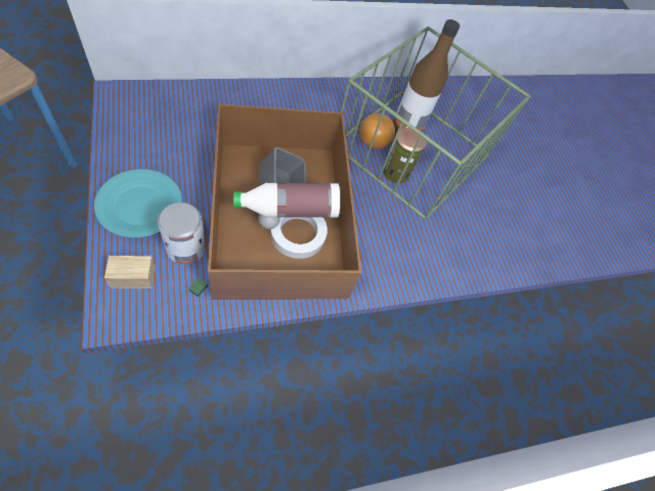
> Can you tell how far point (214, 338) is from the camera in centimetres? Reply in plain English.
The distance from the camera to point (214, 338) is 164.7cm.
> How much further away from here is the bottle @ (427, 81) than the block @ (129, 272) in centimetres? Reply in plain English.
Subtracting the depth of the block @ (129, 272) from that of the bottle @ (427, 81) gives 15.7cm.
> Where along the depth axis is the can @ (182, 232), counting from the camera in centimetres? Reply in plain English.
The distance between the lens and the can @ (182, 232) is 77.9cm.
